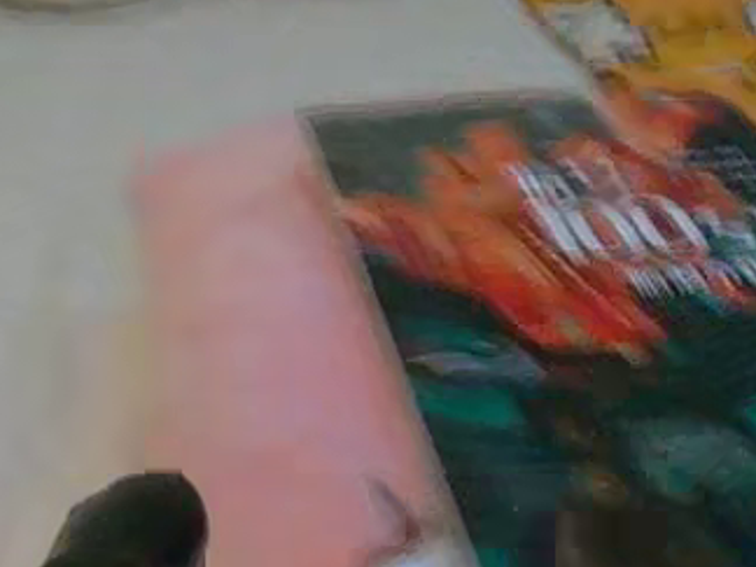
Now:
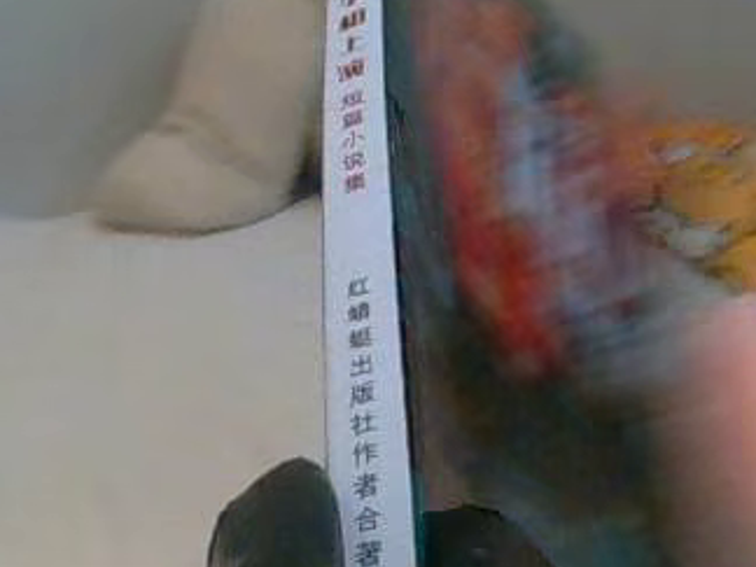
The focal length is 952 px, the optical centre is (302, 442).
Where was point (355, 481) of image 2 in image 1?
moved
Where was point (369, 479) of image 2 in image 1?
moved
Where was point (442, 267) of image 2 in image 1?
moved
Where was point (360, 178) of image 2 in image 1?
moved
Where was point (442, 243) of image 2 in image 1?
moved
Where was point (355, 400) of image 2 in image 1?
moved
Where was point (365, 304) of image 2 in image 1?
moved
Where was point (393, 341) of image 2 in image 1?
moved
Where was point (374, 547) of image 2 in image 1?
moved
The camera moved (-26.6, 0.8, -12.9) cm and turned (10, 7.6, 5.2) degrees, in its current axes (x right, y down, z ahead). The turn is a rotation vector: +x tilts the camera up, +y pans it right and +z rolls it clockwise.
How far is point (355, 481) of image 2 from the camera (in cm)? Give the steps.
Same point in image 1: it moved, so can't triangulate
Depth ~ 8.9 cm
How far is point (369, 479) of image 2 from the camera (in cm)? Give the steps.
Same point in image 1: it moved, so can't triangulate
Depth ~ 8.9 cm
